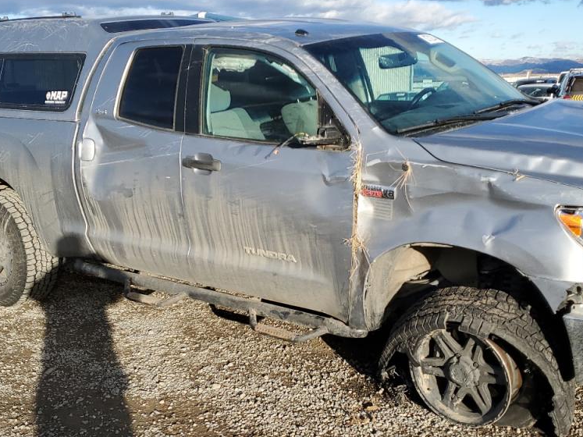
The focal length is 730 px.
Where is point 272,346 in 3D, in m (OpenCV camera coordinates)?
(-0.12, 0.83, 4.75)

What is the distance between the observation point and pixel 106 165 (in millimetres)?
4629

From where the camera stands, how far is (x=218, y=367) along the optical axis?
14.6 ft

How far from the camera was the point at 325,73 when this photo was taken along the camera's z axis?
3826 millimetres

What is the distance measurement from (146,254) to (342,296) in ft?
4.72

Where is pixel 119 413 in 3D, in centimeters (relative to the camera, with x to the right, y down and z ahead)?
(-92, 105, 395)

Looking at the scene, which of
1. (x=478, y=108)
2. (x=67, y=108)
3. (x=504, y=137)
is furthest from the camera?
(x=67, y=108)

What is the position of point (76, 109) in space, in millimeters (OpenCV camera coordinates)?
(-1388, -704, 4836)

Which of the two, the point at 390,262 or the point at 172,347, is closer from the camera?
the point at 390,262

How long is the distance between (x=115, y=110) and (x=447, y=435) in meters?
2.77

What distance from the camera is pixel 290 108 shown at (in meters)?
3.94

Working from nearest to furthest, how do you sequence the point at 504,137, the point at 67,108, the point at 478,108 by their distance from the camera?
the point at 504,137
the point at 478,108
the point at 67,108

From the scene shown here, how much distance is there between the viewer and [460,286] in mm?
3593

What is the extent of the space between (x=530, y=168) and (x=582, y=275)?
1.66ft

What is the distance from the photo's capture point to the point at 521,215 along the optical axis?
10.3 feet

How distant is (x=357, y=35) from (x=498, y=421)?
2.30 m

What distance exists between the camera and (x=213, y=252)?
4.24 metres

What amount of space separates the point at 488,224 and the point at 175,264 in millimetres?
2025

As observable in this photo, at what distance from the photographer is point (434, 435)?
359cm

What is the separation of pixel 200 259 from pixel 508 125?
1.87 meters

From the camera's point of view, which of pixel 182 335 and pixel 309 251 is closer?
pixel 309 251

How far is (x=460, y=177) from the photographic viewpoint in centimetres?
329

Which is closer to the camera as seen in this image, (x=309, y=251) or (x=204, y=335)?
(x=309, y=251)
